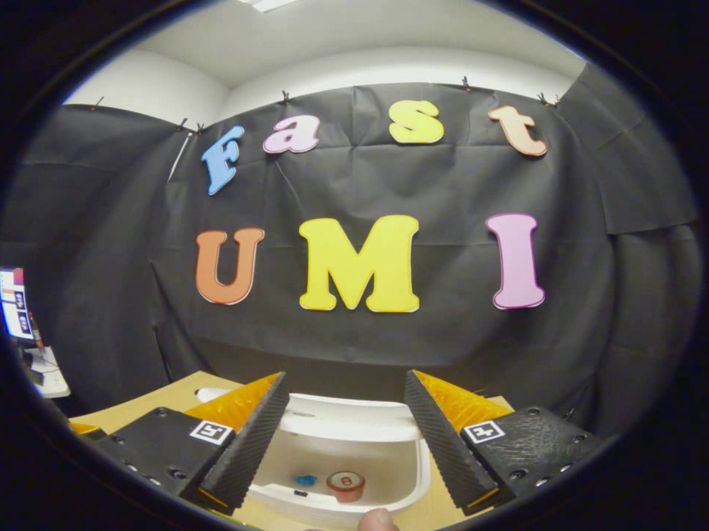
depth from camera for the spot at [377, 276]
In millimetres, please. 641 millimetres
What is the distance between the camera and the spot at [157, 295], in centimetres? 71.7 centimetres
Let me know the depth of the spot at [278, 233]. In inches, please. 28.2 inches
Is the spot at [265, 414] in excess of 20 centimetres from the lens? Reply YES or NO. NO
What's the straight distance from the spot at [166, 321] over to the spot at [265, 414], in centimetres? 99.0 centimetres
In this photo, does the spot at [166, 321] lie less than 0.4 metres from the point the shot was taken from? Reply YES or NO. NO
